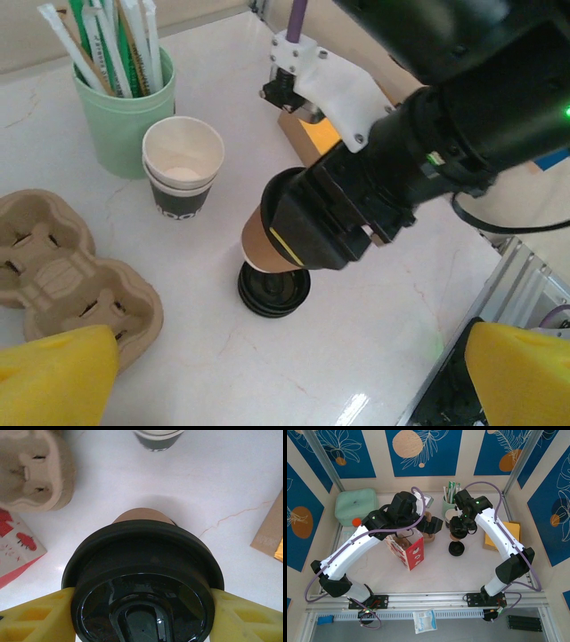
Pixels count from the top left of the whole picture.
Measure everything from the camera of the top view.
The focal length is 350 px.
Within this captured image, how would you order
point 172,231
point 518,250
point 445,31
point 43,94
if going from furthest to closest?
point 518,250 → point 43,94 → point 172,231 → point 445,31

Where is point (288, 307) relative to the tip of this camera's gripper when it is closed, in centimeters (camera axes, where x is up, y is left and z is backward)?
(-8.3, -0.3, -33.9)

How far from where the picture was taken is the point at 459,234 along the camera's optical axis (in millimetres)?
625

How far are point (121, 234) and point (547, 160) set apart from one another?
2.149ft

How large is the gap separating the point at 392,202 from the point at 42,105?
0.53m

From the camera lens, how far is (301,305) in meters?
0.48

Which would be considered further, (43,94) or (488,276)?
(488,276)

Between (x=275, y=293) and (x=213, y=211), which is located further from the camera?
(x=213, y=211)

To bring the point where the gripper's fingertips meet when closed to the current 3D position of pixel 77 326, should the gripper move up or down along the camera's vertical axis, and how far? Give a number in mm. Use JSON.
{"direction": "down", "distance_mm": 83}

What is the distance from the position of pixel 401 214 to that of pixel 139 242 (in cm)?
35.6

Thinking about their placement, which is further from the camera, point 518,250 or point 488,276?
point 518,250

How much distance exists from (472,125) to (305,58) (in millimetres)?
97

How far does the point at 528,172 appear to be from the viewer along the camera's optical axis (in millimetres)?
590

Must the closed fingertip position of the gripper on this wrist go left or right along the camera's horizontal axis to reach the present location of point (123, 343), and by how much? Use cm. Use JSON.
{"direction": "left", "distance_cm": 15.5}

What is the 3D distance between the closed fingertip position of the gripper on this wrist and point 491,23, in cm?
12.4

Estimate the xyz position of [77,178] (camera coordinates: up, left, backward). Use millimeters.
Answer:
(45, 280, -466)

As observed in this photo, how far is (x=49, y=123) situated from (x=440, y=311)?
640 millimetres

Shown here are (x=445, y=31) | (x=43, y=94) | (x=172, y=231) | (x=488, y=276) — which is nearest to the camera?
(x=445, y=31)

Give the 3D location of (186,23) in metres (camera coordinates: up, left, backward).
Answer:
(0.369, 0.193, -0.678)

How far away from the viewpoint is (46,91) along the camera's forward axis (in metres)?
0.51

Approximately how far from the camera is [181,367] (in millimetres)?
402

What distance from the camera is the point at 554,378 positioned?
65 millimetres

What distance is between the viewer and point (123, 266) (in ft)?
1.18

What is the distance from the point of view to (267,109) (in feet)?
2.05

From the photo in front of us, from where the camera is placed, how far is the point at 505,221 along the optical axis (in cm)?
66.4

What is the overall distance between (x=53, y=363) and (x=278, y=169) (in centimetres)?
51.0

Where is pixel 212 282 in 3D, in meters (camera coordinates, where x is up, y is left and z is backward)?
(-0.092, 0.095, -0.456)
